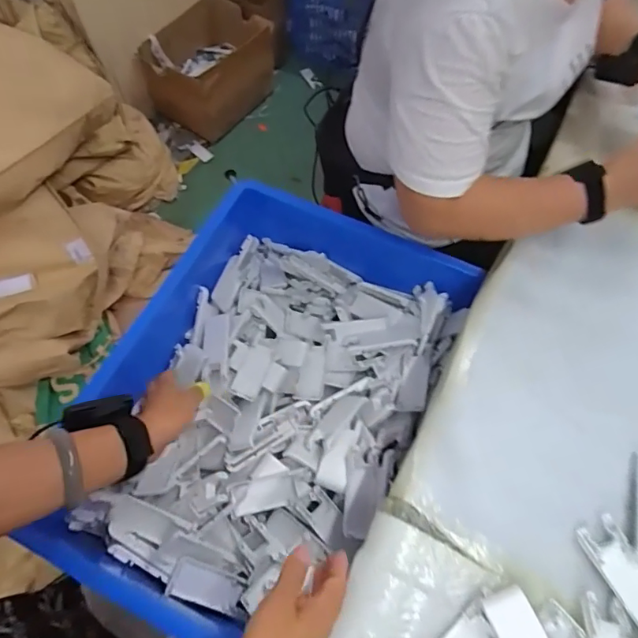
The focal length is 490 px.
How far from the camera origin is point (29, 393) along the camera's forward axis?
1188 millimetres

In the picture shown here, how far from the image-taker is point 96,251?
1202 millimetres

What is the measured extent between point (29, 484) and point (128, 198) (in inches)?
45.84

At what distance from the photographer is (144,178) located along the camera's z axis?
4.687 feet

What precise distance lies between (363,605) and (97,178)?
1.273m

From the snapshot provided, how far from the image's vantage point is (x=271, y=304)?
29.21 inches

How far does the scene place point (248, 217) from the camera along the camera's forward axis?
2.435 ft

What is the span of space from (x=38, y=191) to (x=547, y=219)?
39.51 inches

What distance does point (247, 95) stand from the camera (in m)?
1.533

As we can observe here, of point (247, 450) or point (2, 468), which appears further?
point (247, 450)

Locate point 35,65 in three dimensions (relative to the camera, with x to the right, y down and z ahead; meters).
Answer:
(-0.700, -0.627, 1.155)

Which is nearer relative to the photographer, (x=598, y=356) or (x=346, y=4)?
(x=598, y=356)

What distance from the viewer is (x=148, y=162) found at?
1.416 m

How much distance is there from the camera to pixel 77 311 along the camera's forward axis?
3.608 feet

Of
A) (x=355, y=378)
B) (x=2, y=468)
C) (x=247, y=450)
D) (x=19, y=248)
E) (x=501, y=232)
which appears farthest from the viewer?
(x=19, y=248)

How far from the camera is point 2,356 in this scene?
1078 millimetres

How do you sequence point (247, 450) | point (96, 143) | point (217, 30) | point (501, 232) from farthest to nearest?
1. point (217, 30)
2. point (96, 143)
3. point (247, 450)
4. point (501, 232)

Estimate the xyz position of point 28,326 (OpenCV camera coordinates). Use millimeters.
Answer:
(-641, 15, 1069)

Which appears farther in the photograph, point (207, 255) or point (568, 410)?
point (207, 255)

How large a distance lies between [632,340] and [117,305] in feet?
3.922

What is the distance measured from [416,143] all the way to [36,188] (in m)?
0.878

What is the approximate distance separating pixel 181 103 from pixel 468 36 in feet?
4.242

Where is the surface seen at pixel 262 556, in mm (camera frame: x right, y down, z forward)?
(-68, 281, 600)
